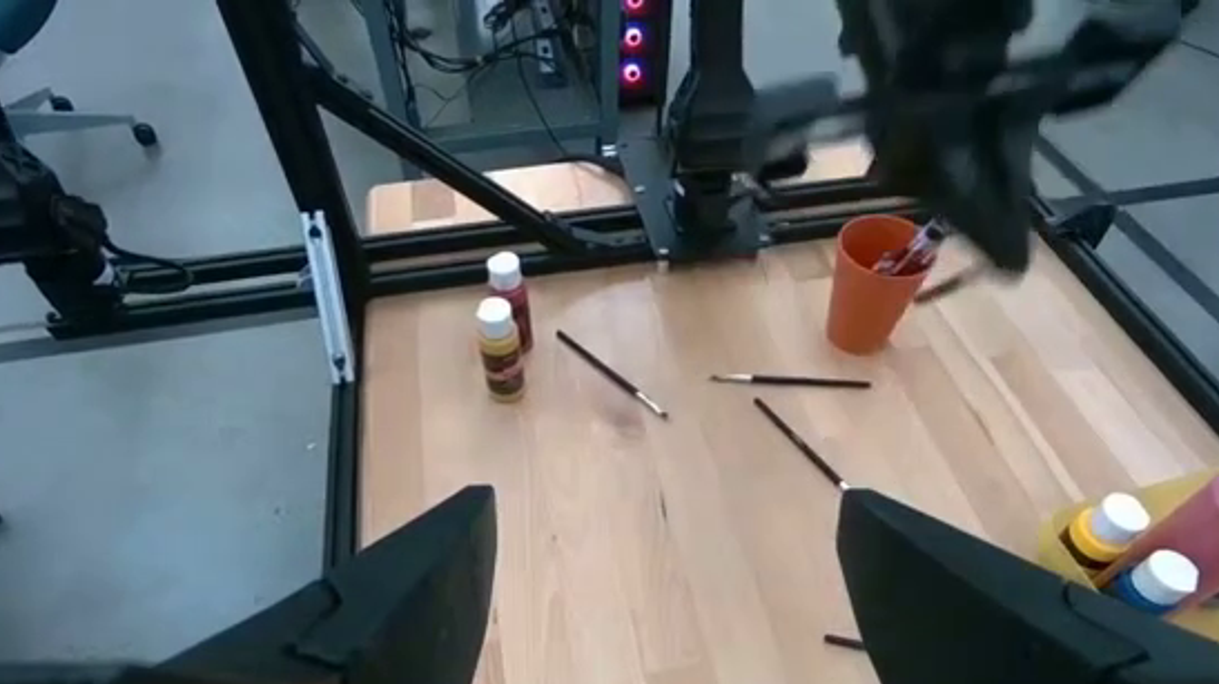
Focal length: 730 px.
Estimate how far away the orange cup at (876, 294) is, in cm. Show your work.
Real span ≈ 12.0 cm
Edge pixels: (869, 353), (886, 218)
Apparent span = √((886 − 869)² + (353 − 218)²) = 136 px
Distance = focal length × real span / apparent span = 730 × 12.0 / 136 = 64.4 cm
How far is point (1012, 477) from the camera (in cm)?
58.5
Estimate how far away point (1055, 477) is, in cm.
58.5
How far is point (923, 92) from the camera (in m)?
0.30
